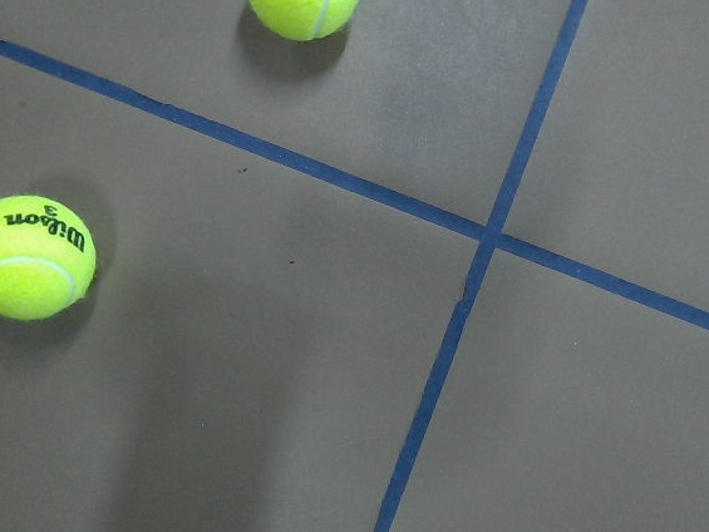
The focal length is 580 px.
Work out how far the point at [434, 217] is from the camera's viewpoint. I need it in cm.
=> ~36.4 cm
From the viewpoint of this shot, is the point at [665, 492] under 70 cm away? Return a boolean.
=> True
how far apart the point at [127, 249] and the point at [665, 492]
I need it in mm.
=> ~364 mm
